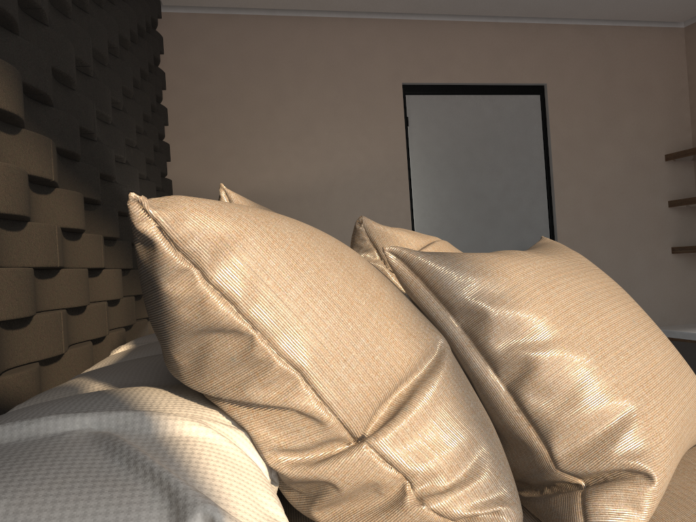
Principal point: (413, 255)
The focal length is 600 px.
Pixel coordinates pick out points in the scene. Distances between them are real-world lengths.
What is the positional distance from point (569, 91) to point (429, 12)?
3.58 ft

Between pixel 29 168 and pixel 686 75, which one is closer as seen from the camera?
pixel 29 168

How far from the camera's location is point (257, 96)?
359cm

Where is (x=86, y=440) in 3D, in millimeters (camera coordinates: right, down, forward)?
(-319, 180, 582)

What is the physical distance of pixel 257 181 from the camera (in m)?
3.58

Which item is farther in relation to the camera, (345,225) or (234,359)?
(345,225)

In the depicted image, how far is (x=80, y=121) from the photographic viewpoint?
1680mm

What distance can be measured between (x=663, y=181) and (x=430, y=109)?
174 cm

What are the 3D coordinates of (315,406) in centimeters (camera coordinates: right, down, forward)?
(-11, 17, 65)

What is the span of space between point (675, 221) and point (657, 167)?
16.0 inches

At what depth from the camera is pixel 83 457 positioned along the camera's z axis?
1.79ft

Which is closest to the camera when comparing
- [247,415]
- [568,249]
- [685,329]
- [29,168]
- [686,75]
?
[247,415]

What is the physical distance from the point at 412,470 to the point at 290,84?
10.9 ft

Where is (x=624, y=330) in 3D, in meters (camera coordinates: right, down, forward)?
(0.29, 0.10, 0.83)

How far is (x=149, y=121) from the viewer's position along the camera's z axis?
281cm

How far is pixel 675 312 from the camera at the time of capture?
4208mm

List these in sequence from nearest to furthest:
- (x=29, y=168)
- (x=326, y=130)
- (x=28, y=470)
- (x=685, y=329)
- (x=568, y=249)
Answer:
1. (x=28, y=470)
2. (x=568, y=249)
3. (x=29, y=168)
4. (x=326, y=130)
5. (x=685, y=329)

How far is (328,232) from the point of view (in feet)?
12.0

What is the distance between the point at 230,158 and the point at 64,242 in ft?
6.84

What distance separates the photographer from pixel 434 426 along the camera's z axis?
70 cm

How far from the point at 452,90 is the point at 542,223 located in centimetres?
107

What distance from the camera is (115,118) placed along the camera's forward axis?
2197mm

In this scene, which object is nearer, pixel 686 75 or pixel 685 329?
pixel 685 329
